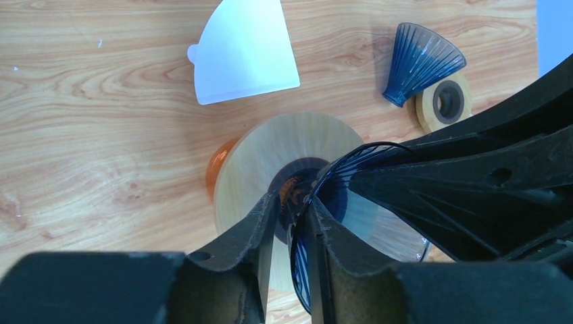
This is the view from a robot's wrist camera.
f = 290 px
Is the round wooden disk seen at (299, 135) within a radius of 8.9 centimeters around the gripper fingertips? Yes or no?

Yes

